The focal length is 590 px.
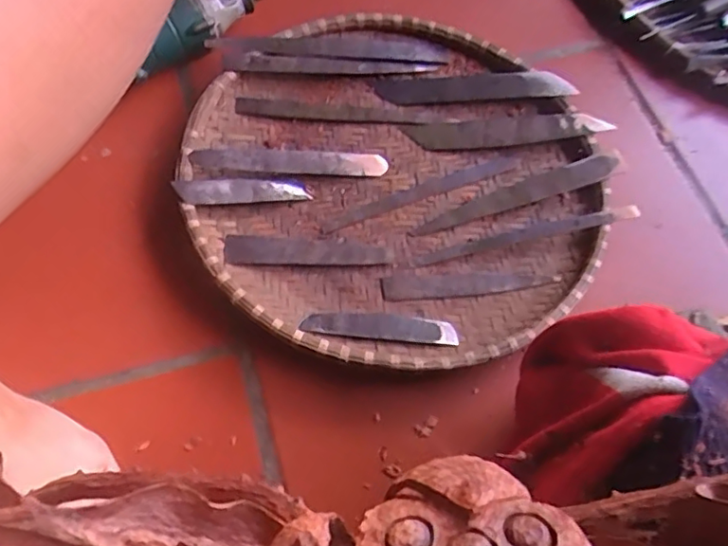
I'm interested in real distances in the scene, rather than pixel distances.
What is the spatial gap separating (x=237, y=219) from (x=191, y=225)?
0.128 feet

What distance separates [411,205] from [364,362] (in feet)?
0.49

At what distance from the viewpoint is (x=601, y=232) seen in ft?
1.51

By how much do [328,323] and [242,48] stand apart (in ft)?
0.85

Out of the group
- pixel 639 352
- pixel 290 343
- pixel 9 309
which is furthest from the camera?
pixel 9 309

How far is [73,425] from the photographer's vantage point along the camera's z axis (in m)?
0.39

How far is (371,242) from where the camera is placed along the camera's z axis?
18.70 inches

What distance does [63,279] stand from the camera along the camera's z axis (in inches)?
19.01

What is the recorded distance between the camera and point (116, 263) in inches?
18.94

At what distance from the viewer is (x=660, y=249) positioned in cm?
48.3

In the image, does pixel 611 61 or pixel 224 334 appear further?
pixel 611 61

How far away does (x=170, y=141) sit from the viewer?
49.9 centimetres

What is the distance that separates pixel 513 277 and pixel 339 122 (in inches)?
7.95

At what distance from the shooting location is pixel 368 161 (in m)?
0.50

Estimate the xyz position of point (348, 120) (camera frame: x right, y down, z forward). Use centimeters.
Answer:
(-1.4, -13.4, 52.2)

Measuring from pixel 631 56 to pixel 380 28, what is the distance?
23.8 centimetres

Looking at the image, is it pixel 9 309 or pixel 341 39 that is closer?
pixel 9 309

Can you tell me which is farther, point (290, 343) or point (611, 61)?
point (611, 61)

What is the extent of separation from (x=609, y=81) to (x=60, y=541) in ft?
1.86

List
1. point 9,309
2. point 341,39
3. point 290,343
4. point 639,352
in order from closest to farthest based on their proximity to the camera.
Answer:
point 639,352 < point 290,343 < point 9,309 < point 341,39

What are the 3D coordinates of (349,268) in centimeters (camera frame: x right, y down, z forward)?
(-1.1, -0.3, 46.0)

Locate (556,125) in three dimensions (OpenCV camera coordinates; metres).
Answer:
(0.166, -0.126, 0.508)

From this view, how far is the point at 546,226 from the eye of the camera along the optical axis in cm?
48.0
